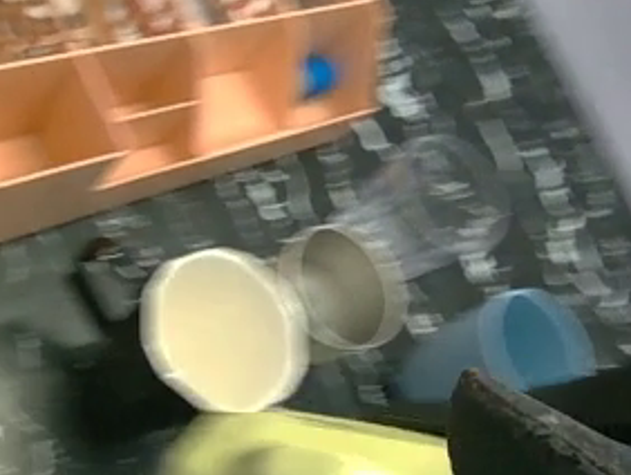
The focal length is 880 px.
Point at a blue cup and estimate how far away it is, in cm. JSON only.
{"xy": [502, 348], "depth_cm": 57.8}
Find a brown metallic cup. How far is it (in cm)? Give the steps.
Pixel: (345, 285)
Opposite edges: (316, 227), (378, 346)
Apparent size = √((378 - 316)² + (346 - 227)²) = 134 px
True size ≈ 8.0 cm
Distance = focal length · true size / apparent size = 880 · 8.0 / 134 = 52.5 cm
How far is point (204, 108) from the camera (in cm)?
58.7
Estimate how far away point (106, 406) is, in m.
0.502
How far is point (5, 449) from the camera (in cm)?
46.8
